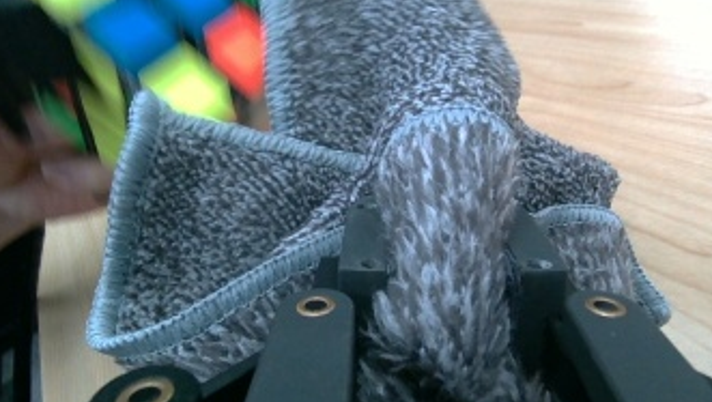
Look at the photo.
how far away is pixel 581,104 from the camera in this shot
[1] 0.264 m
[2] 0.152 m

[1] 0.264 m

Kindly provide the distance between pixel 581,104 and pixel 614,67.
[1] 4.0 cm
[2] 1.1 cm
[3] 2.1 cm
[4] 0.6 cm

[1] 4.0 cm

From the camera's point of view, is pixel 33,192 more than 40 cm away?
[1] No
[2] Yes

[1] No

